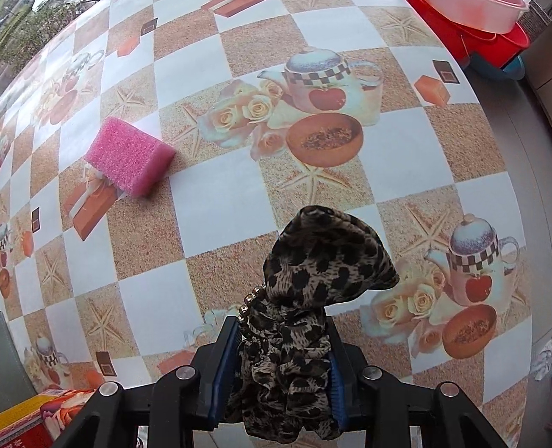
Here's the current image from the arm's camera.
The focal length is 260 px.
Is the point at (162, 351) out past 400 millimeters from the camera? No.
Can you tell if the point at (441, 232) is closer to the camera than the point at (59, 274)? Yes.
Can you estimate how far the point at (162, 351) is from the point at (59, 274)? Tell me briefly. Looks like 138 millimeters.
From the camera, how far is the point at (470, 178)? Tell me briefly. 154 millimeters from the camera.
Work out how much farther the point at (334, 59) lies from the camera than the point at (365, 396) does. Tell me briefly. The point at (334, 59) sits 111 millimeters further back.
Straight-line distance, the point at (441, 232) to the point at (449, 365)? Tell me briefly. I'd say 100 millimeters.
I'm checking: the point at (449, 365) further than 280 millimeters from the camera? No.
